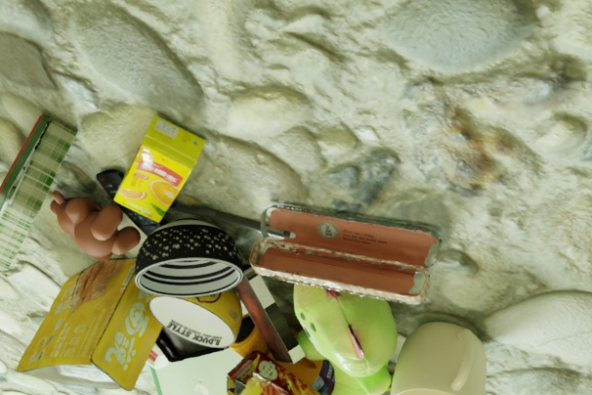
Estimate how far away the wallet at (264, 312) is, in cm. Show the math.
Edges: (244, 272), (296, 360)
True size ≈ 12.0 cm
Size in the image = √((296 − 244)² + (360 − 272)²) = 102 px
Focal length ≈ 900 px
Distance = focal length × true size ÷ size in the image = 900 × 12.0 ÷ 102 = 105.9 cm
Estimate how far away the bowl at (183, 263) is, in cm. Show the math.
Edges: (135, 264), (246, 264)
True size ≈ 12.5 cm
Size in the image = 246 − 135 = 111 px
Distance = focal length × true size ÷ size in the image = 900 × 12.5 ÷ 111 = 101.4 cm
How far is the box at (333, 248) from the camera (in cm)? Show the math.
Edges: (260, 231), (432, 263)
True size ≈ 17.3 cm
Size in the image = √((432 − 260)² + (263 − 231)²) = 175 px
Distance = focal length × true size ÷ size in the image = 900 × 17.3 ÷ 175 = 89.0 cm
